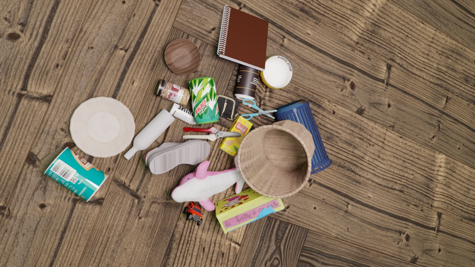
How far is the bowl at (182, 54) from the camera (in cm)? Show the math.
Edge pixels: (164, 56), (200, 56)
Real size ~ 12.1 cm
Size in the image = 200 - 164 = 36 px
Focal length ~ 340 px
Depth = focal length * real size / size in the image = 340 * 12.1 / 36 = 114.3 cm
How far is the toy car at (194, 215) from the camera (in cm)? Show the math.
Edge pixels: (197, 204), (197, 225)
Real size ~ 6.9 cm
Size in the image = 225 - 204 = 21 px
Depth = focal length * real size / size in the image = 340 * 6.9 / 21 = 111.7 cm
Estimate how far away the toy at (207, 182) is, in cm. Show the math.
Edge pixels: (176, 201), (236, 163)
Real size ~ 23.7 cm
Size in the image = sqrt((236 - 176)**2 + (201 - 163)**2) = 71 px
Depth = focal length * real size / size in the image = 340 * 23.7 / 71 = 113.5 cm
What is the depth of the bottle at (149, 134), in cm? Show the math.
Edge pixels: (125, 158), (170, 113)
Real size ~ 20.4 cm
Size in the image = sqrt((170 - 125)**2 + (158 - 113)**2) = 64 px
Depth = focal length * real size / size in the image = 340 * 20.4 / 64 = 108.4 cm
